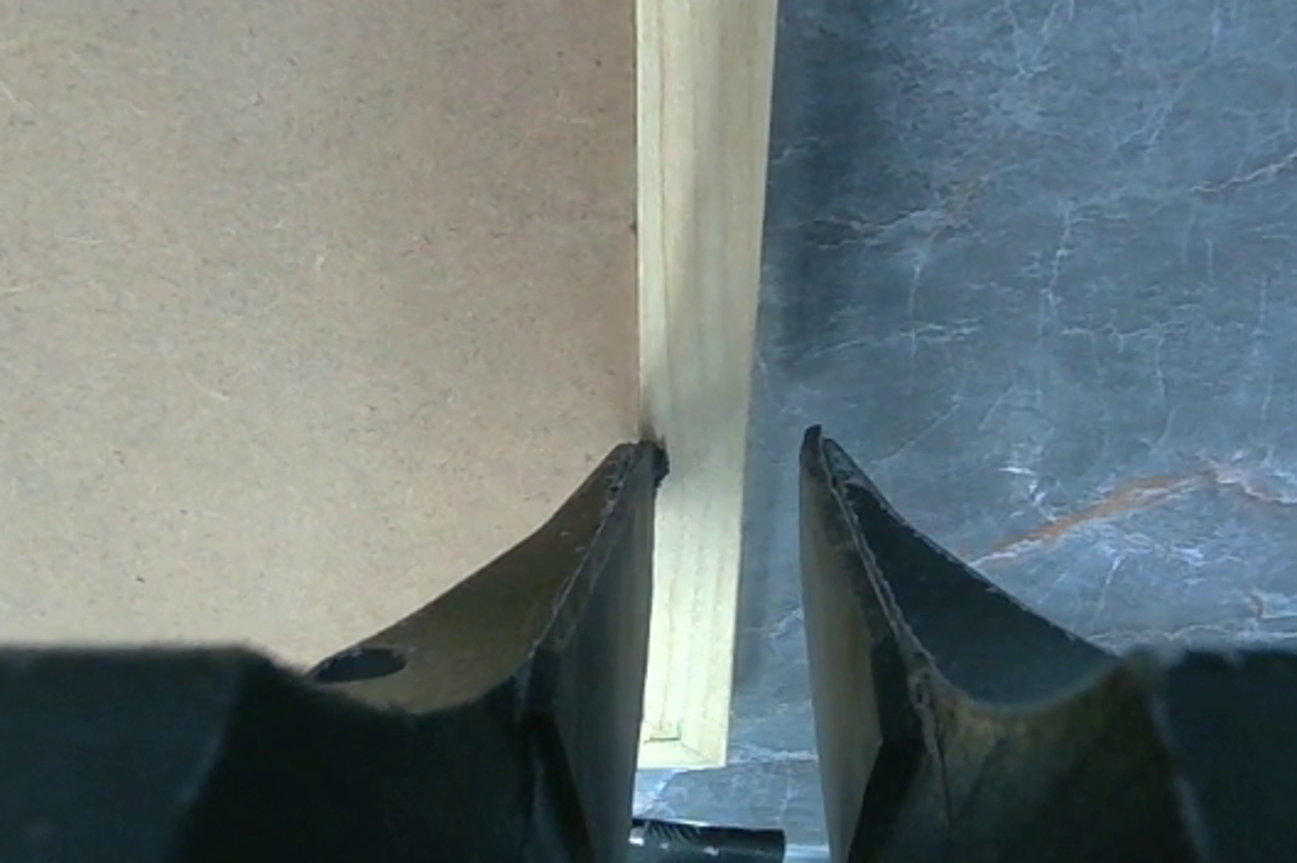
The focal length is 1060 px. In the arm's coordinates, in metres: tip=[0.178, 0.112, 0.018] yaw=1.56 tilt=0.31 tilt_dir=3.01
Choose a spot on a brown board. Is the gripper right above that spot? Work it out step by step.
Brown board: at (167, 18)
Spot straight below the gripper: (725, 433)
Gap right in the image ≈ -0.064 m
Gap up in the image ≈ 0.061 m
Image right, in the arm's axes = (cos(yaw), sin(yaw)) = (cos(1.56), sin(1.56)) = (0.011, 1.000)
Image up, in the arm's axes = (-sin(yaw), cos(yaw)) = (-1.000, 0.011)
Move = gap right × image right + gap up × image up = -0.064 × (0.011, 1.000) + 0.061 × (-1.000, 0.011) = (-0.062, -0.063) m
Goal = tip + move = (0.178, 0.112) + (-0.062, -0.063) = (0.116, 0.049) m
Length of the move = √((-0.062)² + (-0.063)²) = 0.088 m
Lined up (within 0.02 m)? 0.088 ≥ 0.02, so no
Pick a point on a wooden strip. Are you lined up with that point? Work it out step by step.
Wooden strip: at (702, 197)
Spot straight below the gripper: (725, 433)
Gap right in the image ≈ -0.002 m
Gap up in the image ≈ 0.038 m
Image right, in the arm's axes = (cos(yaw), sin(yaw)) = (cos(1.56), sin(1.56)) = (0.011, 1.000)
Image up, in the arm's axes = (-sin(yaw), cos(yaw)) = (-1.000, 0.011)
Move = gap right × image right + gap up × image up = -0.002 × (0.011, 1.000) + 0.038 × (-1.000, 0.011) = (-0.038, -0.002) m
Goal = tip + move = (0.178, 0.112) + (-0.038, -0.002) = (0.140, 0.110) m
Length of the move = √((-0.038)² + (-0.002)²) = 0.038 m
Lined up (within 0.02 m)? 0.038 ≥ 0.02, so no
